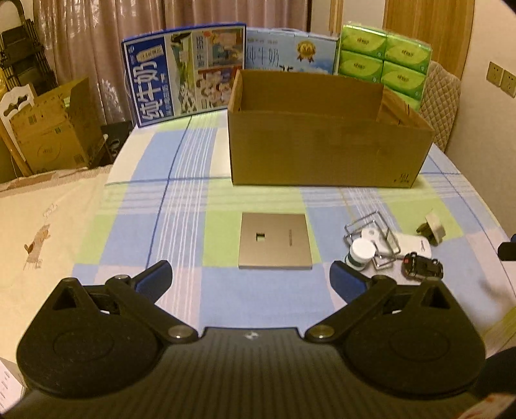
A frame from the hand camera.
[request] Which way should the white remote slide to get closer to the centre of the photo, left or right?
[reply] left
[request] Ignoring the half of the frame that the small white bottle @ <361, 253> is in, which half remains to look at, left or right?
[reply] left
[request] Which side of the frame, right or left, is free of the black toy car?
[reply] left
